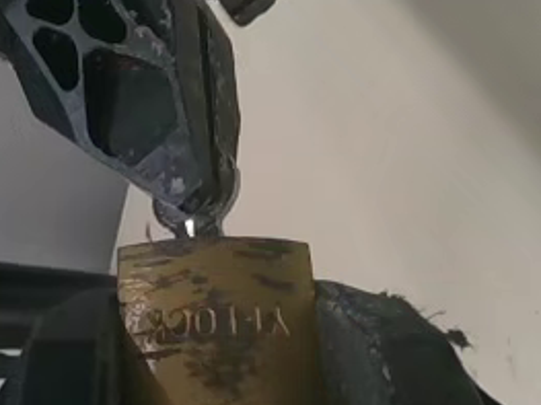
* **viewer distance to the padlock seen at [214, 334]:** 93 mm.
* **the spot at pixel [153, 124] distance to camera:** 108 mm.
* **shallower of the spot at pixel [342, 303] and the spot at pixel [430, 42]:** The spot at pixel [342, 303].
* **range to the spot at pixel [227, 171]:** 111 mm.
